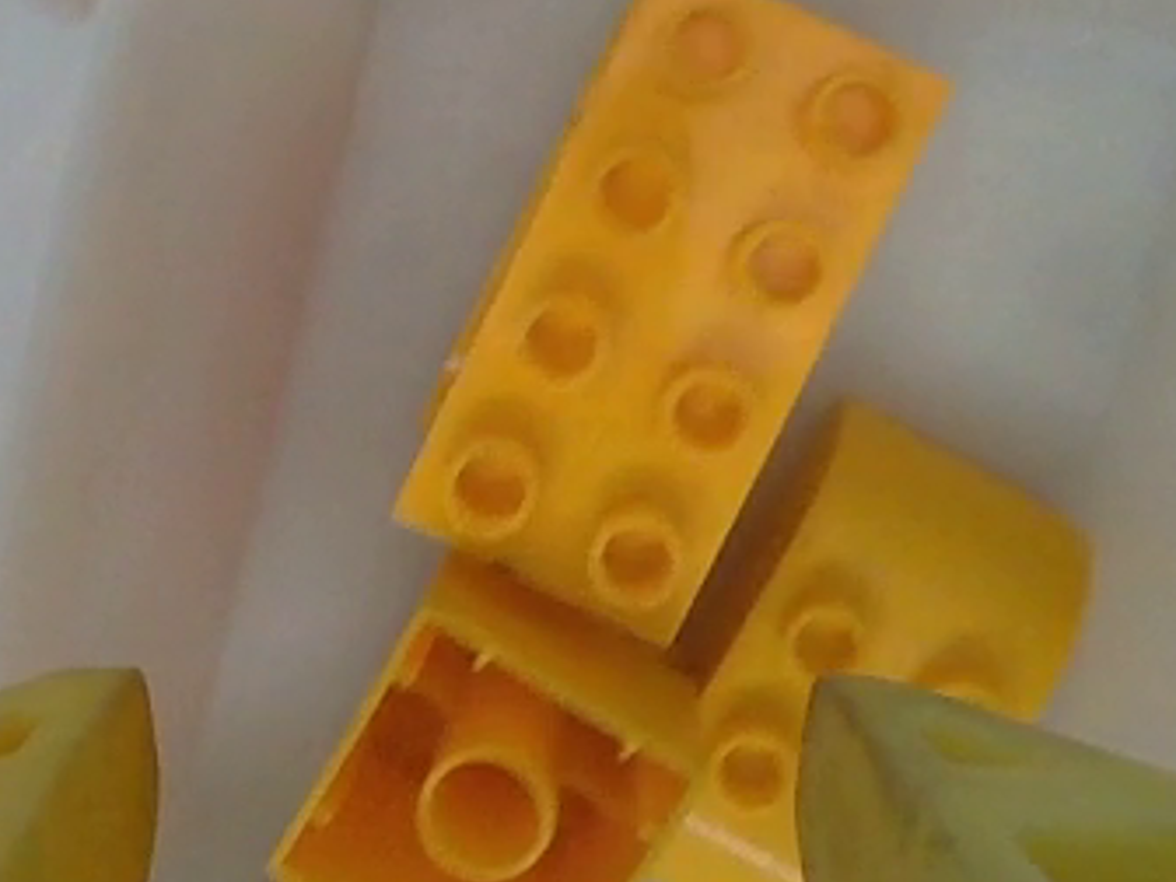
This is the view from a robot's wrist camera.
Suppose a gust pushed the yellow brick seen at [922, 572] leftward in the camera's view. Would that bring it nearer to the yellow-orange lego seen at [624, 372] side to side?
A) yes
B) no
A)
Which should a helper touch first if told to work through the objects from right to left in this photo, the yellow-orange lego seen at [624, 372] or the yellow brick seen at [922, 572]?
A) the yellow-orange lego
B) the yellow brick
B)
